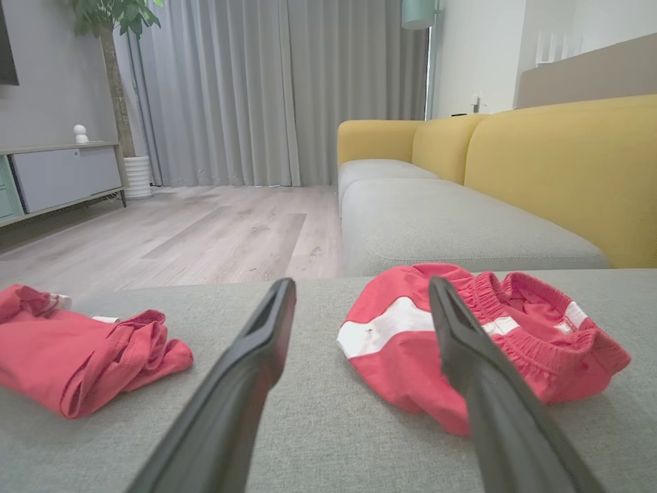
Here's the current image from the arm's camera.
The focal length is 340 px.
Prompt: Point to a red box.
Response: I can't answer that: there isn't a red box in the photo.

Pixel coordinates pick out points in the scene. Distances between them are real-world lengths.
Prompt: Distance, the spot at (161, 117) to the spot at (351, 454)? Tell me briefly.
Response: About 406.2 cm, straight-line.

Prompt: Locate a low cabinet with one point.
Response: (11, 185)

Prompt: Locate the plant and estimate the distance from the camera (cm).
Response: (116, 90), 290.3 cm

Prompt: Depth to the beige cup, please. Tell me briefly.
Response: I can't see the beige cup here.

